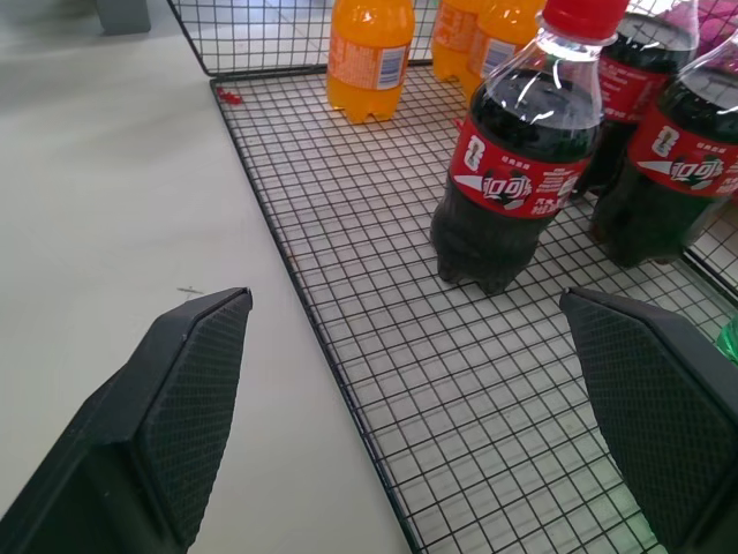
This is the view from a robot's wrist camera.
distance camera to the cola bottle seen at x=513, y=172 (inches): 8.5
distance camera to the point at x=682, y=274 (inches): 12.1
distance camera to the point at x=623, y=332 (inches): 3.1
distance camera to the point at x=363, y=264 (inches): 10.9
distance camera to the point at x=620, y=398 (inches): 3.1
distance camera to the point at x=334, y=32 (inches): 12.9
